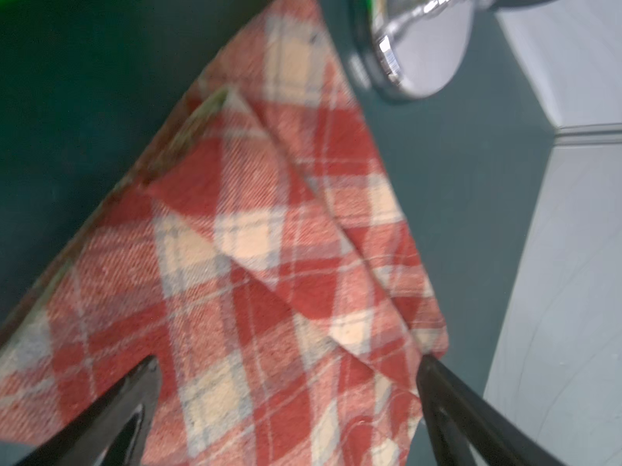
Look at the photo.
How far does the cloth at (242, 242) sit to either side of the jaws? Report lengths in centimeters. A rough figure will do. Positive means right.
-3
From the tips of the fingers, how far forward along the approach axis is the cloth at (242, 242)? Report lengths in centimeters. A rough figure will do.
8
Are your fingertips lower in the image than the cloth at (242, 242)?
yes
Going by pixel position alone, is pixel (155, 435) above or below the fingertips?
below
